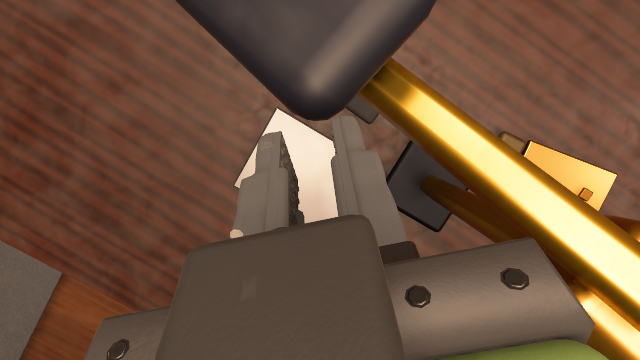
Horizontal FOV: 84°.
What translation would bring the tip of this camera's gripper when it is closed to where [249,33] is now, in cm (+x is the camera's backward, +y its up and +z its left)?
(-0.3, 5.4, 2.9)

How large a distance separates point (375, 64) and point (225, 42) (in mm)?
76

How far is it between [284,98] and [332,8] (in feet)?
0.138

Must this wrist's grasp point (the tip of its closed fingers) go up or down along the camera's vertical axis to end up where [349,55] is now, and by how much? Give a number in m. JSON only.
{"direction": "up", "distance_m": 0.038}

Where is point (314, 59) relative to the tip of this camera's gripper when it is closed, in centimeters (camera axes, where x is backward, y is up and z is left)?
(1.1, 3.7, -0.1)

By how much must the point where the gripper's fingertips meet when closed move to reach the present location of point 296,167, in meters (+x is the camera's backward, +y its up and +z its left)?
(-0.344, 0.005, 0.030)

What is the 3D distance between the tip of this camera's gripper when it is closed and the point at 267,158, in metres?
0.029

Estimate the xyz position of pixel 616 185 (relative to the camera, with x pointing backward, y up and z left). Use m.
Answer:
(-0.516, -0.008, -0.432)

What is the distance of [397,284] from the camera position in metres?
0.069

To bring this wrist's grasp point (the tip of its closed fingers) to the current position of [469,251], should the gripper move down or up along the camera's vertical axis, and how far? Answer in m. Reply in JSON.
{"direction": "down", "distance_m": 0.027}

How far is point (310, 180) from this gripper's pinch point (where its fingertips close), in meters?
0.348

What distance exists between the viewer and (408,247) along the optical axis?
86mm

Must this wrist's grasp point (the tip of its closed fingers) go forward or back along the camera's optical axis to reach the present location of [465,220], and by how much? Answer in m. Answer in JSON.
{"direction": "forward", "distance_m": 0.184}

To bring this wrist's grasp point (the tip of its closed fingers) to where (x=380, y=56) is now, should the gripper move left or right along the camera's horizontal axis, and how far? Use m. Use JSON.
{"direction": "right", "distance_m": 0.029}

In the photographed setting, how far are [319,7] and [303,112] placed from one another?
0.044 meters

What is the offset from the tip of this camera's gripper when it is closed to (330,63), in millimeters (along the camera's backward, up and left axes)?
(12, 35, -7)

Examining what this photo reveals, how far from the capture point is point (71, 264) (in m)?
0.539

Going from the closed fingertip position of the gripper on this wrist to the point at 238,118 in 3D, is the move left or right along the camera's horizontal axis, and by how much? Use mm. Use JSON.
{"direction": "left", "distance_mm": 113}

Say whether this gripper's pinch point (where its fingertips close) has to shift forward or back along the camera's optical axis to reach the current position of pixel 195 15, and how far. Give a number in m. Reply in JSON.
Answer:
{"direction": "forward", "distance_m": 0.028}

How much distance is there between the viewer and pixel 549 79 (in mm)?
493
